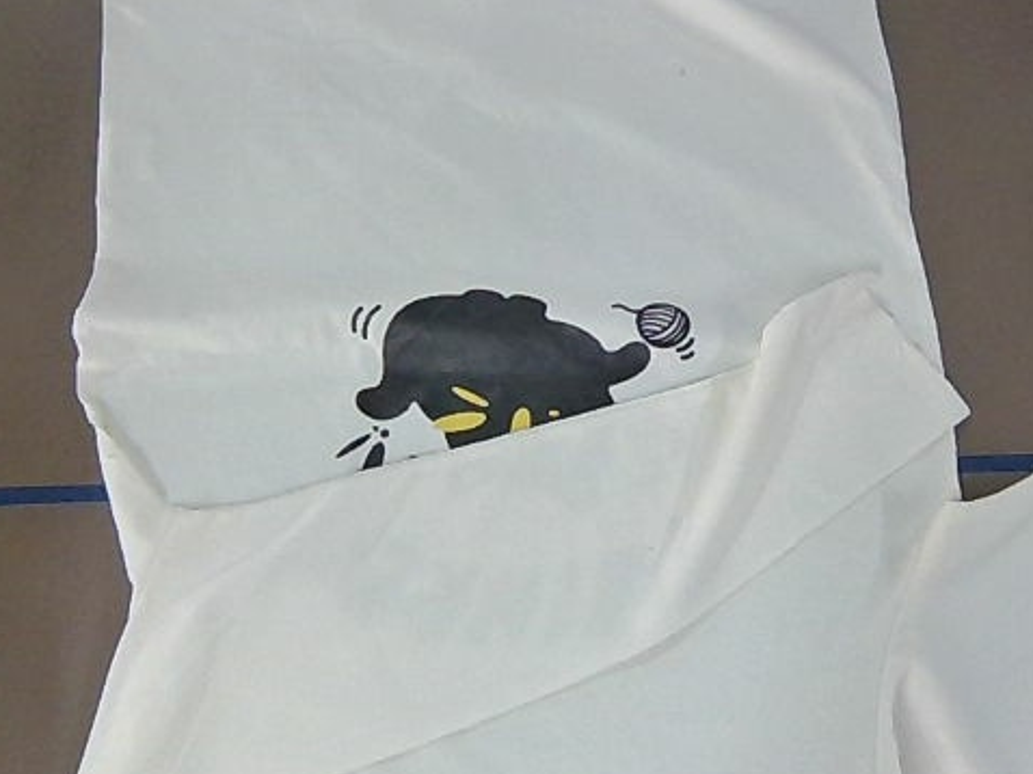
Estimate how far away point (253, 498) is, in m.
0.818
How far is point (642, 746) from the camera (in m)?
0.776
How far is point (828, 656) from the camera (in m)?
0.795
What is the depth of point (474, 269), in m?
0.882
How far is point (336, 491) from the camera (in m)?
0.811
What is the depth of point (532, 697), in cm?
78.0
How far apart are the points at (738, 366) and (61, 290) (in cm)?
39.5
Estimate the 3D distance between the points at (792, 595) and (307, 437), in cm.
28.4
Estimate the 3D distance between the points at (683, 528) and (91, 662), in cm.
31.9
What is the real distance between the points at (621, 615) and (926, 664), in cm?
16.3
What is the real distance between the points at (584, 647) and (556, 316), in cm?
18.7
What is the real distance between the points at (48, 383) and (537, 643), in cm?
31.7
